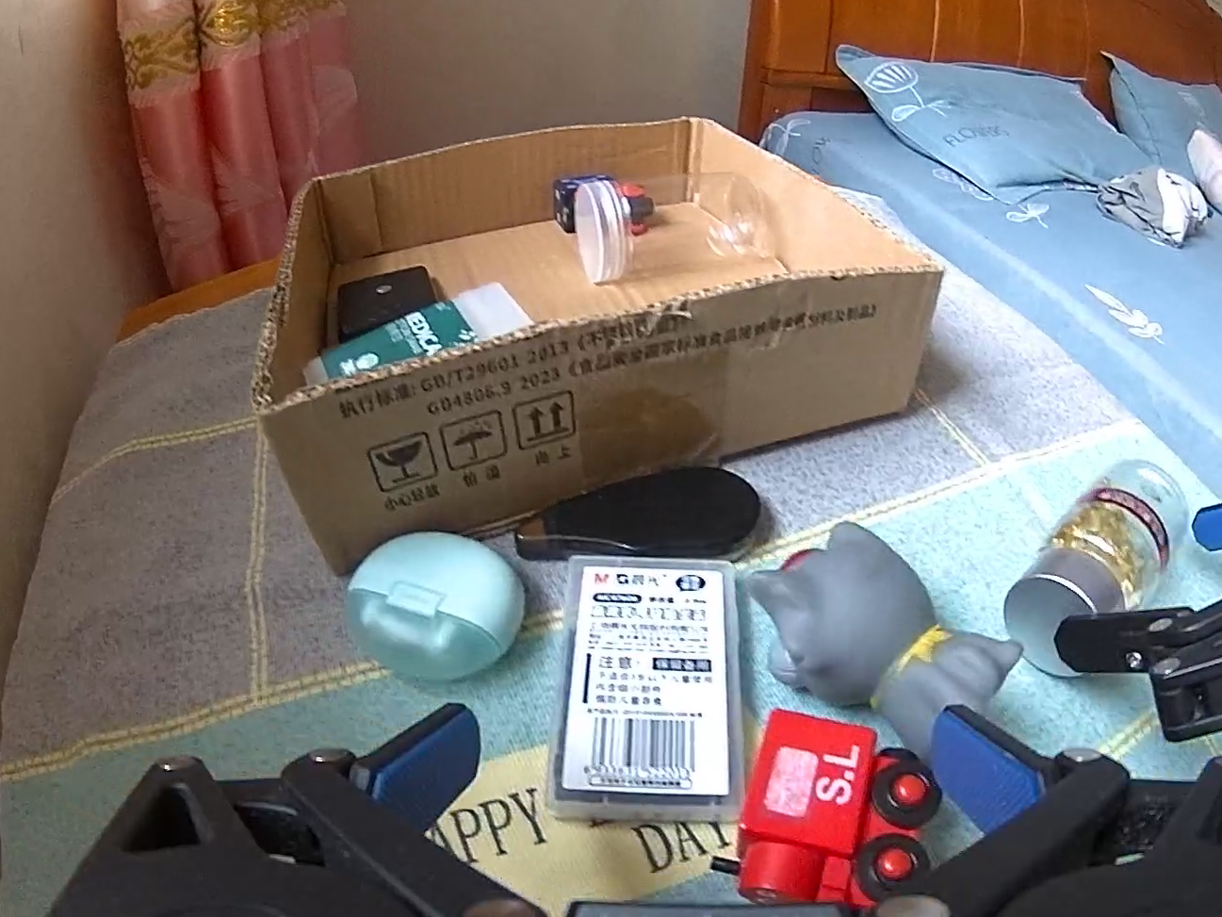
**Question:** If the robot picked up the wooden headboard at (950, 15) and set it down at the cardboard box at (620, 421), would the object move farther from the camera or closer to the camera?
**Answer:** closer

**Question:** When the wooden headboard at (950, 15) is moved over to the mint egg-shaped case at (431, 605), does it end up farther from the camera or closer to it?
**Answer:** closer

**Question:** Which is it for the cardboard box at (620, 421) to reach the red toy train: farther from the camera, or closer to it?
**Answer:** closer

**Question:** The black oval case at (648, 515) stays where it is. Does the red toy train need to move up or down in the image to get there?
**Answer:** up

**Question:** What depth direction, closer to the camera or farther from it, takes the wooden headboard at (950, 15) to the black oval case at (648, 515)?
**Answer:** closer

